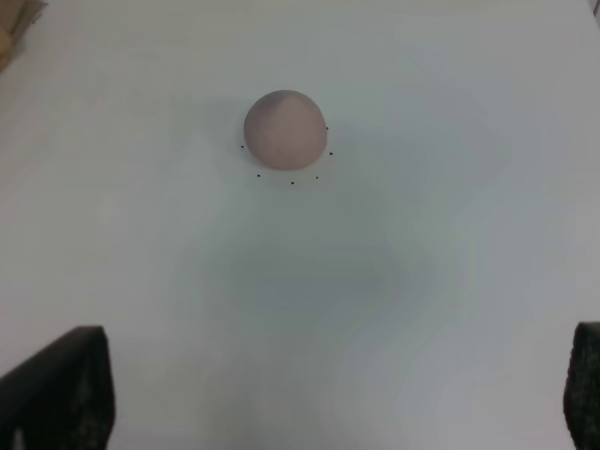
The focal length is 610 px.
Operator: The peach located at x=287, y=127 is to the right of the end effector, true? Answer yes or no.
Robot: No
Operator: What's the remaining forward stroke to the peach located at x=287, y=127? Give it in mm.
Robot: Still 360 millimeters.
